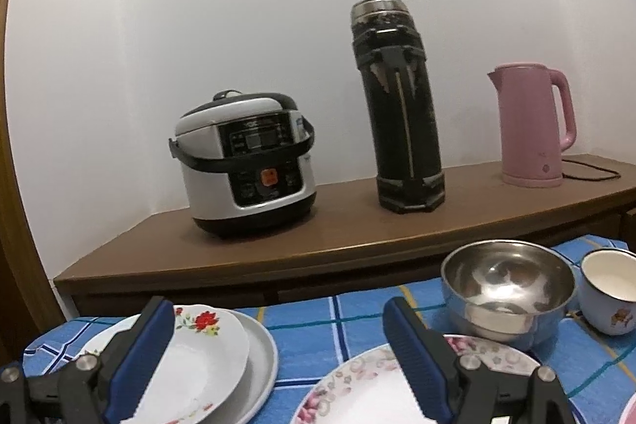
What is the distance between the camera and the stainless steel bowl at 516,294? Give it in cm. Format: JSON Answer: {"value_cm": 20.2}
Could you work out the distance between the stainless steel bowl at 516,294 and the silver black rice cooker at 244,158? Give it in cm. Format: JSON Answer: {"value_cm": 35.6}
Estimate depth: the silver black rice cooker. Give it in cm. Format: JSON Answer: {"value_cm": 39.3}
